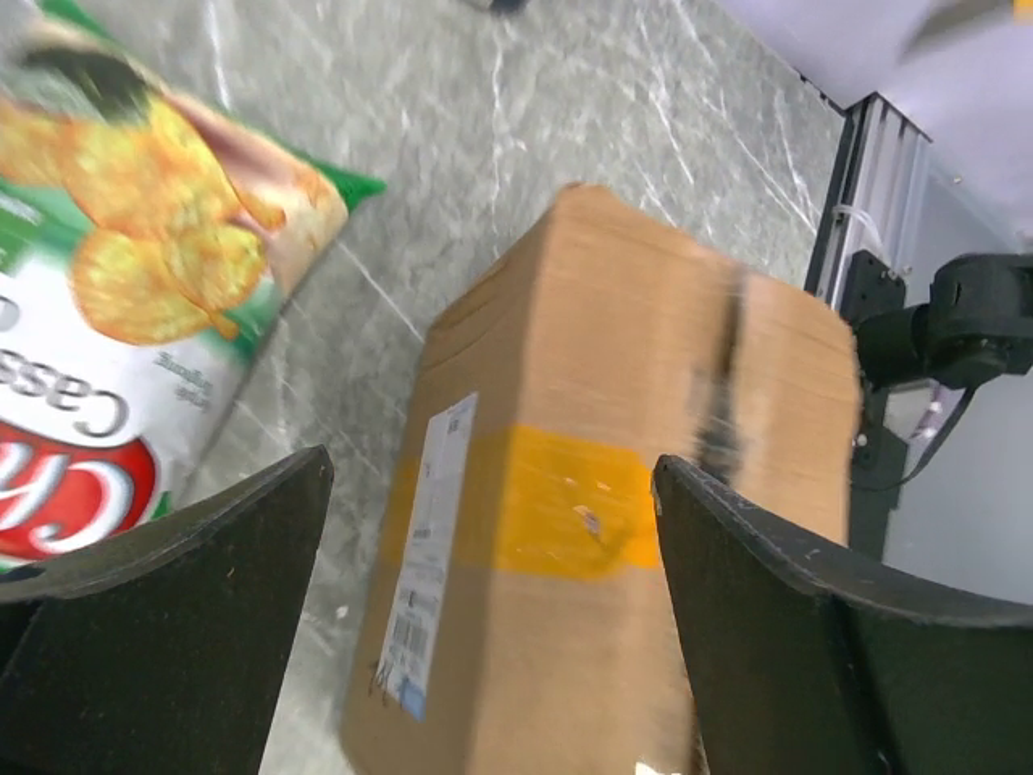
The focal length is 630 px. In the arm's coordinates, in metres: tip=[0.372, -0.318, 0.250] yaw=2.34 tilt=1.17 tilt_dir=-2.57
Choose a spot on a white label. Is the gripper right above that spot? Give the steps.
White label: at (407, 654)
Spot straight below the gripper: (338, 511)
Error right in the image ≈ 0.019 m
Error up in the image ≈ -0.063 m
Image right, in the arm's axes = (cos(yaw), sin(yaw)) = (cos(2.34), sin(2.34)) = (-0.696, 0.718)
Image up, in the arm's axes = (-sin(yaw), cos(yaw)) = (-0.718, -0.696)
Move = error right · image right + error up · image up = 0.019 · (-0.696, 0.718) + (-0.063) · (-0.718, -0.696) = (0.032, 0.057) m
Goal = tip + move = (0.372, -0.318) + (0.032, 0.057) = (0.404, -0.261) m
Length of the move = √(0.032² + 0.057²) = 0.065 m
Lined up (within 0.02 m)? 0.065 ≥ 0.02, so no
